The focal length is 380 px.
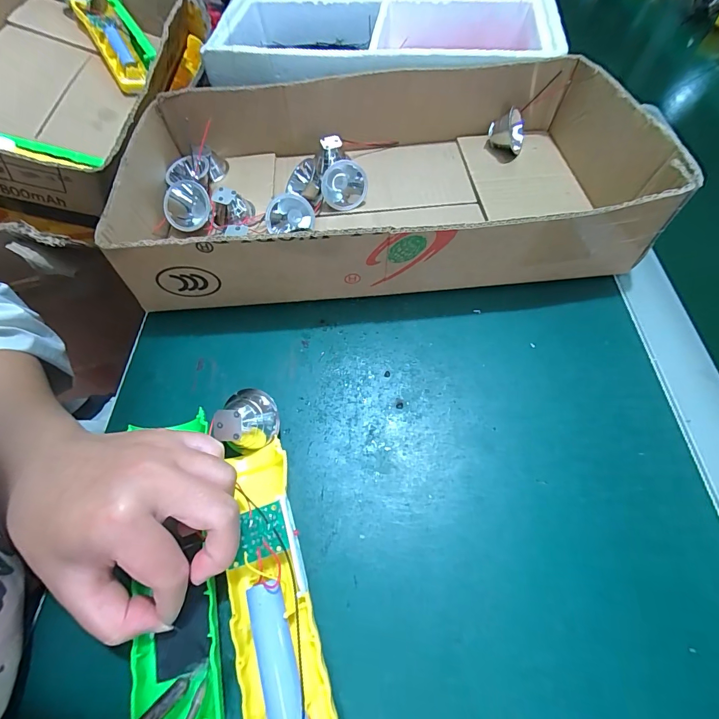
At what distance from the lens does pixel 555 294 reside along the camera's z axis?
32.9 centimetres

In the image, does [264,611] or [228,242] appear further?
[228,242]

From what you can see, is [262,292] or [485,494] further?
[262,292]

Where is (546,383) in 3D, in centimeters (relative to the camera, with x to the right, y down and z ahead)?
(13.6, 1.6, 29.3)

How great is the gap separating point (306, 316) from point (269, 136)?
220 millimetres

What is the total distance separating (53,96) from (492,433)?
0.605 m

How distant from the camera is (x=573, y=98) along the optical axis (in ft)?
1.213

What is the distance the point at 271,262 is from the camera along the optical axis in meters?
0.271

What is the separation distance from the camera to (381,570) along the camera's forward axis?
0.773ft

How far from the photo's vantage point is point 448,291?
0.329 metres

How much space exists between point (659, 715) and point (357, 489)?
178 mm

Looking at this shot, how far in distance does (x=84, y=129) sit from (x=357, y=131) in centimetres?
31.9

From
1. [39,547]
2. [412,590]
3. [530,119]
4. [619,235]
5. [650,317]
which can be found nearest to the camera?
[39,547]

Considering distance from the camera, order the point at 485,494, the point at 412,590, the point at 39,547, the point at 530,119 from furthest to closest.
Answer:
the point at 530,119 → the point at 485,494 → the point at 412,590 → the point at 39,547

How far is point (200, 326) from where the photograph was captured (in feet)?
1.027

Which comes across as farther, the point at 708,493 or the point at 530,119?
the point at 530,119

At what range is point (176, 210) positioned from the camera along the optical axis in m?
0.326

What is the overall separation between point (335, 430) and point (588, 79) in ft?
1.274

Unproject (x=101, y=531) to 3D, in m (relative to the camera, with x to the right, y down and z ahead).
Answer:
(-0.114, 0.075, 0.166)

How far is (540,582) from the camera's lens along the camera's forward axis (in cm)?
23.3

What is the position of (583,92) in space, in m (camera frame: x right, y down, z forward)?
(0.208, -0.251, 0.359)

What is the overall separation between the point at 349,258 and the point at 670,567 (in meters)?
0.267

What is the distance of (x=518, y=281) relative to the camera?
32.3cm
